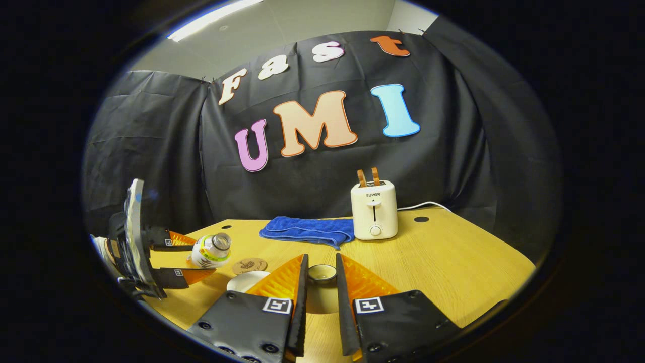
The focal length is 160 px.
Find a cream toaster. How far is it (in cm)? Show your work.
Pixel: (374, 210)
Edge pixels: (351, 206), (397, 202)
Span in the image = √((397 - 351)² + (206 - 202)²) = 46 px
Real span ≈ 12.7 cm
Distance from the camera = focal length × real span / span in the image = 160 × 12.7 / 46 = 44.2 cm
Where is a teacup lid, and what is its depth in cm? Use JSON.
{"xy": [322, 276], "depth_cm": 11.5}
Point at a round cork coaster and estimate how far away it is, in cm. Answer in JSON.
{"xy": [249, 264], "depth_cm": 33.9}
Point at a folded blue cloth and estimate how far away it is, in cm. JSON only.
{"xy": [307, 229], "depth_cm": 51.7}
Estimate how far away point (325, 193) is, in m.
0.786
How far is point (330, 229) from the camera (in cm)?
49.9
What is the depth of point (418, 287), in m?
0.186
